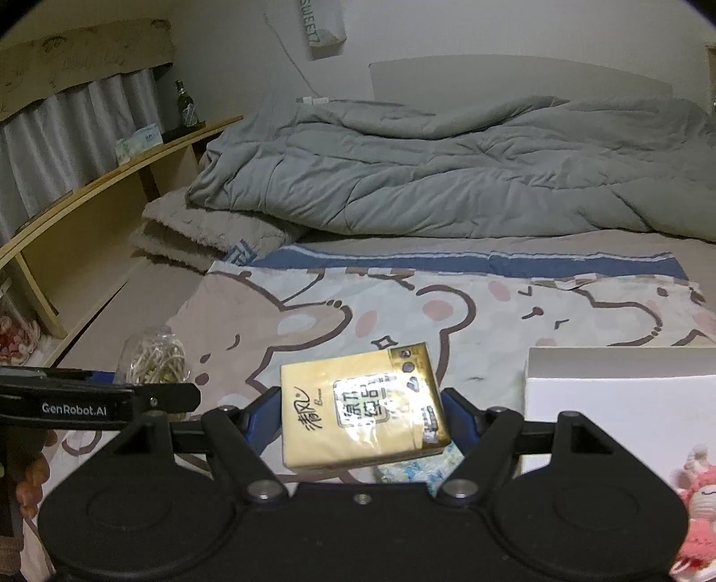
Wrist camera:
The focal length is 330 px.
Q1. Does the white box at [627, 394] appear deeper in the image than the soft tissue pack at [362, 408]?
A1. yes

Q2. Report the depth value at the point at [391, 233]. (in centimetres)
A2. approximately 72.5 cm

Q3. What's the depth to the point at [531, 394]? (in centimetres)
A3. approximately 34.0 cm

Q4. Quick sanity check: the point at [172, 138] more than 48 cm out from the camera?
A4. yes

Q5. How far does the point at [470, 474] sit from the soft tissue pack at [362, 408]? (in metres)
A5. approximately 0.065 m

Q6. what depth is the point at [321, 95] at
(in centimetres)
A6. approximately 106.6 cm

